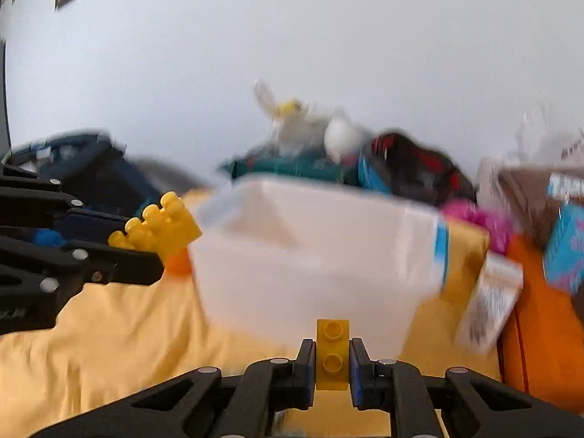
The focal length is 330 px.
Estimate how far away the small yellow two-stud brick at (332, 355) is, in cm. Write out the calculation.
True span ≈ 3.0 cm
Opposite edges: (332, 319), (332, 390)
Span in pixels = 390 − 319 = 71 px
Depth = focal length × true span ÷ span in pixels = 330 × 3.0 ÷ 71 = 13.9 cm
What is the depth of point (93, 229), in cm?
12.0
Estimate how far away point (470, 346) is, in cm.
37.5
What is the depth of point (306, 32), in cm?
64.7
